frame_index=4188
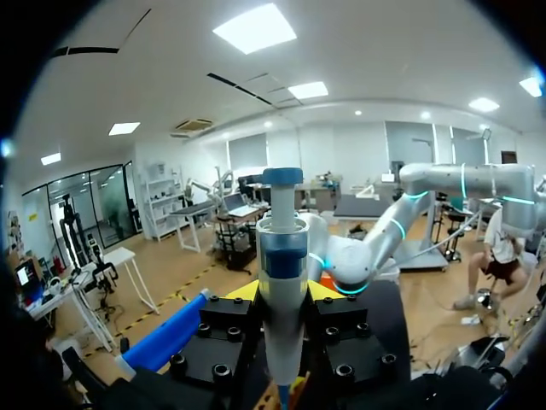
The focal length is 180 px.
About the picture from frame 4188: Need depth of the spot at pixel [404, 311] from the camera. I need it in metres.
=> Its depth is about 1.21 meters.
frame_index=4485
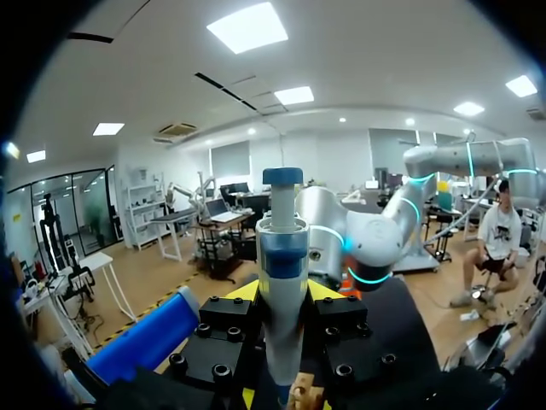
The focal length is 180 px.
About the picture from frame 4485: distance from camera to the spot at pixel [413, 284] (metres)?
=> About 1.52 meters.
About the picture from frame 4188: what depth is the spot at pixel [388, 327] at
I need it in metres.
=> Approximately 0.45 meters.
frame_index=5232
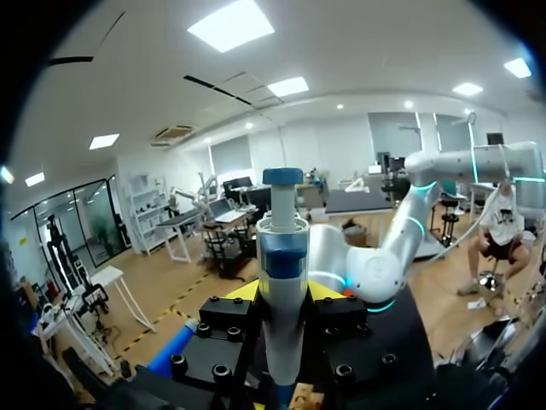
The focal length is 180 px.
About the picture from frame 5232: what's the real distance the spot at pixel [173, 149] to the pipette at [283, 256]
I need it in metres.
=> It comes to 5.72 meters.
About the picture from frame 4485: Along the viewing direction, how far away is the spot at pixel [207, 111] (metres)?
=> Looks like 2.85 meters.
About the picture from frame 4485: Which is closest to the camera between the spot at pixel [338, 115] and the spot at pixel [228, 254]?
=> The spot at pixel [228, 254] is nearer the lens.
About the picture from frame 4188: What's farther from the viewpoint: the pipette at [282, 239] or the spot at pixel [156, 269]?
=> The spot at pixel [156, 269], I'd say.
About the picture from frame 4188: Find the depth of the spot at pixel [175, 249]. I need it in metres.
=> Roughly 3.18 meters.
